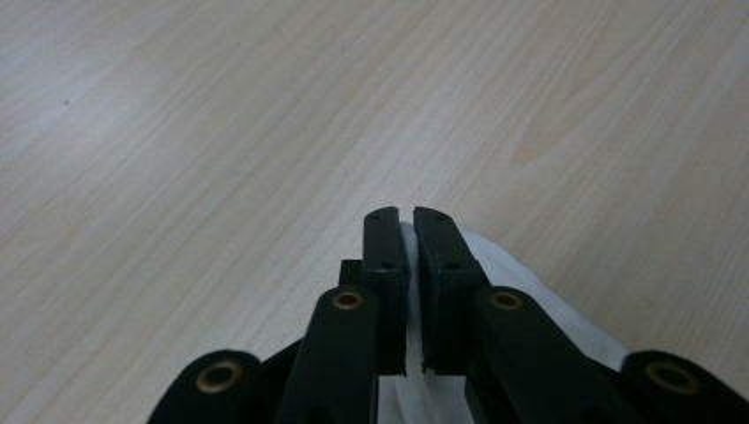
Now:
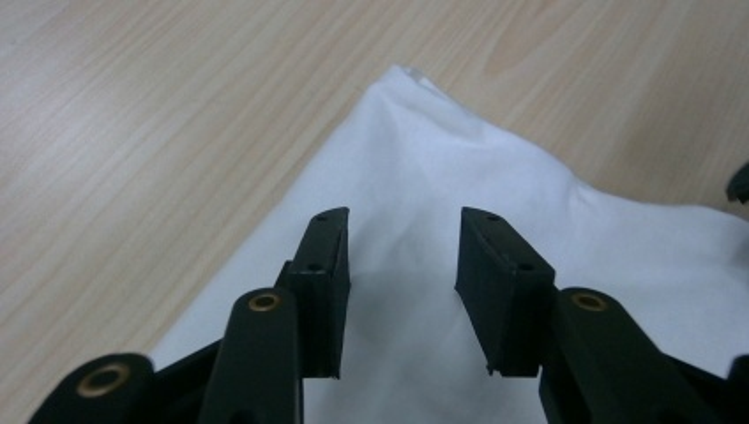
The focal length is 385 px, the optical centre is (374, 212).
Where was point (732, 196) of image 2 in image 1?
moved
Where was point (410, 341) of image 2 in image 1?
out of view
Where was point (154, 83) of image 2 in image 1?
[191, 174]
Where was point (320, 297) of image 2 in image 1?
on the gripper
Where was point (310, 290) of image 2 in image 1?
on the gripper
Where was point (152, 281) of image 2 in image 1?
hidden
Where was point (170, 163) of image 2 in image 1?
[209, 269]
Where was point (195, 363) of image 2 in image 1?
on the gripper
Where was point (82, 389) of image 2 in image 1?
on the gripper
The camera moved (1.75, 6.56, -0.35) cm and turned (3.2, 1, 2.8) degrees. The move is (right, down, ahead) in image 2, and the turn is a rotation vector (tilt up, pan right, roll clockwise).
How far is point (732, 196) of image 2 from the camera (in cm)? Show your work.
Same point in image 1: it moved, so can't triangulate
Estimated depth ≈ 15.9 cm
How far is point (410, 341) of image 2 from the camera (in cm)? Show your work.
Same point in image 1: out of view, so can't triangulate
Estimated depth ≈ 11.8 cm
